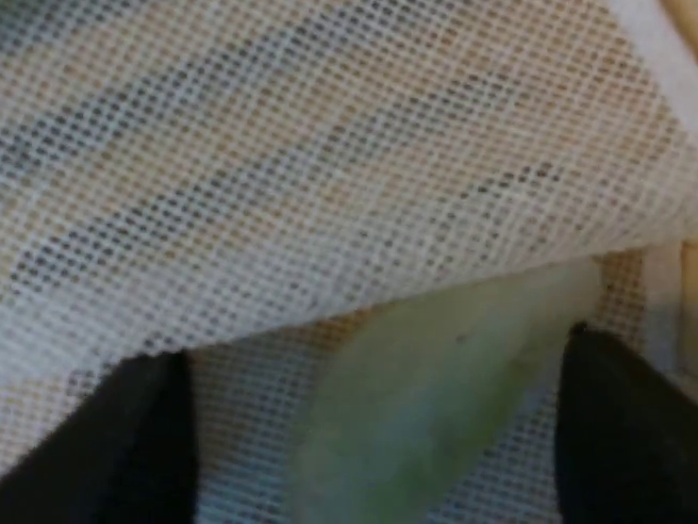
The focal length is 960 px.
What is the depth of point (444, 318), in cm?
11.7
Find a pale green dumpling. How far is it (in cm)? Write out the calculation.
Location: (426, 386)
Opposite edges: (368, 314), (495, 442)
Span in the image = sqrt((495 - 368)**2 + (442 - 314)**2) = 180 px
Physical span ~ 2.2 cm
Depth = focal length * physical span / span in the image = 960 * 2.2 / 180 = 11.7 cm
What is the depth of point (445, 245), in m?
0.118
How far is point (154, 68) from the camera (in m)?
0.114
